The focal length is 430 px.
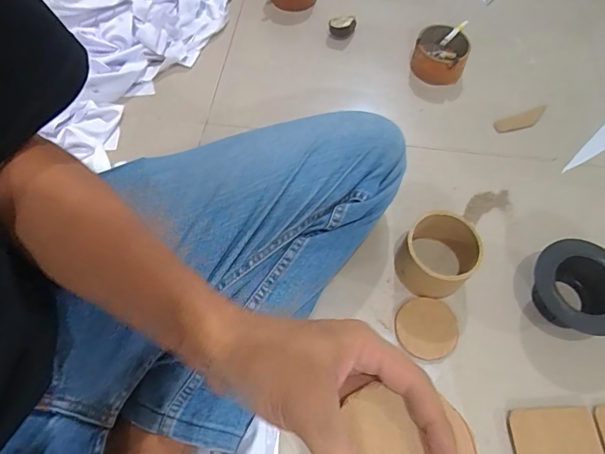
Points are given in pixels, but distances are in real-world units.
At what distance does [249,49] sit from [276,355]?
2.023ft

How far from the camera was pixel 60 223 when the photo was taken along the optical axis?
0.977 feet

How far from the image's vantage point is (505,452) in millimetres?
432

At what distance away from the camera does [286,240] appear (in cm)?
42.8

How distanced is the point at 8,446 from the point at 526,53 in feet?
2.62

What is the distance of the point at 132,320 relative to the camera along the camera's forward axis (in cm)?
28.9

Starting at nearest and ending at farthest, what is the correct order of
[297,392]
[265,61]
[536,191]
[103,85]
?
1. [297,392]
2. [536,191]
3. [103,85]
4. [265,61]

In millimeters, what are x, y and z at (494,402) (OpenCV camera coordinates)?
(205, 188, 455)

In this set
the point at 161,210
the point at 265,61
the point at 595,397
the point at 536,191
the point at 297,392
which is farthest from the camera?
the point at 265,61

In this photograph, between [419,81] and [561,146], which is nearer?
[561,146]

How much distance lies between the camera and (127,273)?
275 mm

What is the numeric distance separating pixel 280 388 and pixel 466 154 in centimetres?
49.5

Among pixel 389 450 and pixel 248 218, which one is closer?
pixel 389 450

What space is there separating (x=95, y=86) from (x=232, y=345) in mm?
545

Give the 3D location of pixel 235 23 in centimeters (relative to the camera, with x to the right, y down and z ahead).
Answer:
(-11.5, -35.2, 74.8)

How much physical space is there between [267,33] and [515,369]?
63.1 centimetres

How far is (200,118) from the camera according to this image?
0.64 m

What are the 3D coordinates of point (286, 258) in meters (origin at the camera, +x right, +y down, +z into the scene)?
(-0.016, 0.031, 0.429)

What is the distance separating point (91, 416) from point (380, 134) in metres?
0.37

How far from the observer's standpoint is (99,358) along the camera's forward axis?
0.35 meters

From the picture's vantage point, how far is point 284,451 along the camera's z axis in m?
0.43

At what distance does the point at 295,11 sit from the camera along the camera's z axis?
77.0cm
